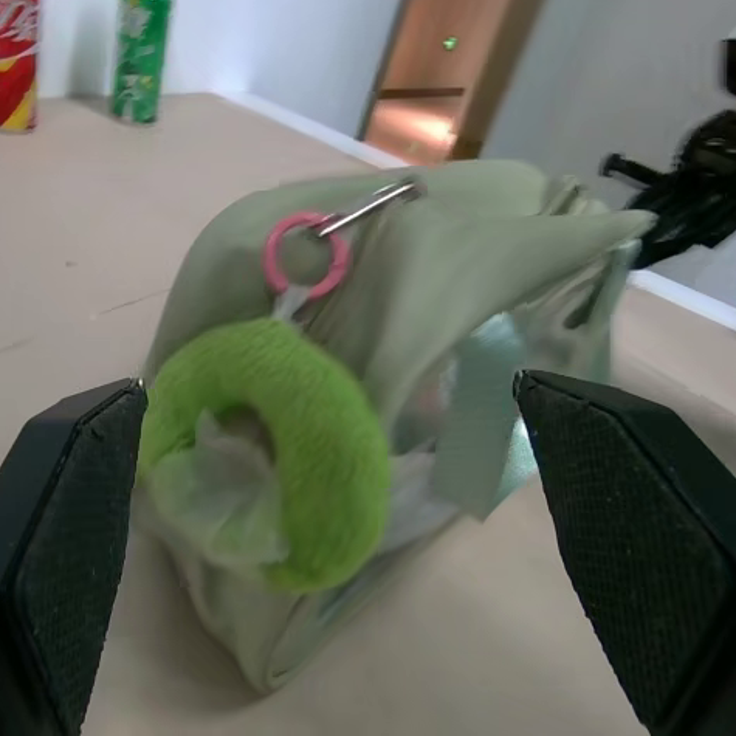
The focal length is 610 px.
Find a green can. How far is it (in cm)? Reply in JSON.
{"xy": [143, 31], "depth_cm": 63.2}
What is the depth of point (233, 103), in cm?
88.5
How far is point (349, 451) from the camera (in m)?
0.138
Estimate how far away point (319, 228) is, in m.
0.165
